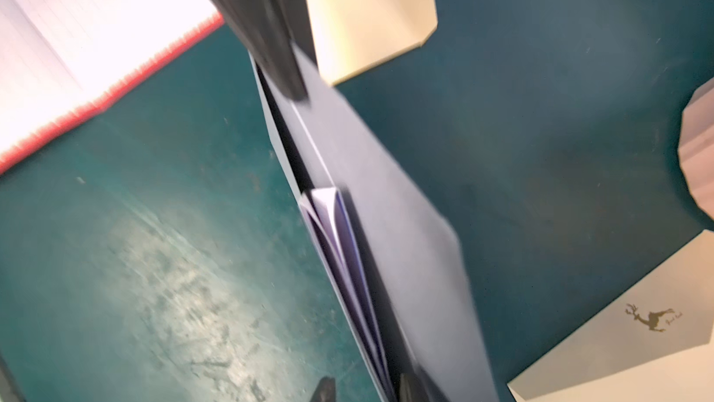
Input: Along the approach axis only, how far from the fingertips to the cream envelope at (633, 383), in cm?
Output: 9.9
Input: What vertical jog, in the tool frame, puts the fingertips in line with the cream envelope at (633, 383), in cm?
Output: 12.2 down
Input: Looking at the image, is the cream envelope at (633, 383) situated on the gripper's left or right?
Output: right
